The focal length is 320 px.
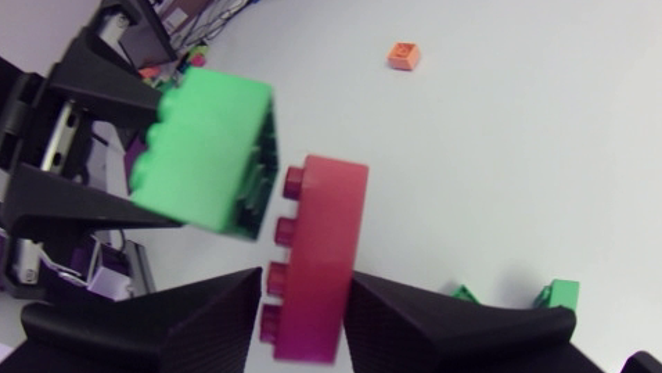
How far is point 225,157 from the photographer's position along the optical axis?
84 mm

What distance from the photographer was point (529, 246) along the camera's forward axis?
218mm

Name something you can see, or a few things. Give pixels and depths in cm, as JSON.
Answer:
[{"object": "red brick", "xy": [315, 258], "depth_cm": 9.8}, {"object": "orange brick", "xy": [403, 54], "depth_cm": 36.6}]

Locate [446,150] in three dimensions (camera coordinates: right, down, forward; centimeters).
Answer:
(11.6, -3.6, 30.0)

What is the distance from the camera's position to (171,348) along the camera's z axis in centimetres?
3.8

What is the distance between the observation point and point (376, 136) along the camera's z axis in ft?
1.162

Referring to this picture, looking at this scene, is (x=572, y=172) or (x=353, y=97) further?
(x=353, y=97)

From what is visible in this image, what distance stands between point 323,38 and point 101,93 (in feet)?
1.619

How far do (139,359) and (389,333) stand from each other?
0.160ft

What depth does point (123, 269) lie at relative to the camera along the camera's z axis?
41.0 cm

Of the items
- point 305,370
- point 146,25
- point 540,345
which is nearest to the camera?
point 540,345

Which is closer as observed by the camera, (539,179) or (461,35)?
(539,179)

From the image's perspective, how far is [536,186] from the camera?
0.236m

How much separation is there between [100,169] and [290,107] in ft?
8.599

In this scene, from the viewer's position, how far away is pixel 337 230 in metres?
0.101

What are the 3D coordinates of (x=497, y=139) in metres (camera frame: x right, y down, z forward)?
(0.164, -0.046, 0.276)

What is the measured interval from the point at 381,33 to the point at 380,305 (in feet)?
1.518

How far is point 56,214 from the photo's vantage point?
0.263 feet
